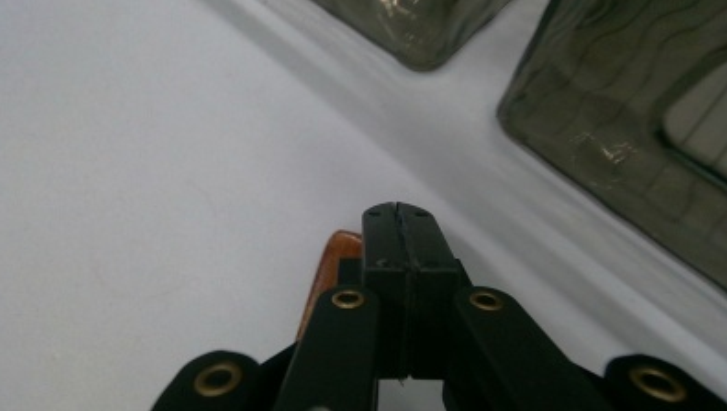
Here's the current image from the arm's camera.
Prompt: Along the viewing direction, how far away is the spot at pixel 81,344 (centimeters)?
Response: 10.8cm

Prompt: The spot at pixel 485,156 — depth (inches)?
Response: 5.0in

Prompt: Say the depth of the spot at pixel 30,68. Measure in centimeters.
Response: 14.7cm

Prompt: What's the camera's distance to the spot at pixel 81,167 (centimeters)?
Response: 13.0cm

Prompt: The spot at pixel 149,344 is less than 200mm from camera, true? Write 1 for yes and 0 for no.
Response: 1

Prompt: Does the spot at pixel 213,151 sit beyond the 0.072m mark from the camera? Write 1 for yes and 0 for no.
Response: 1

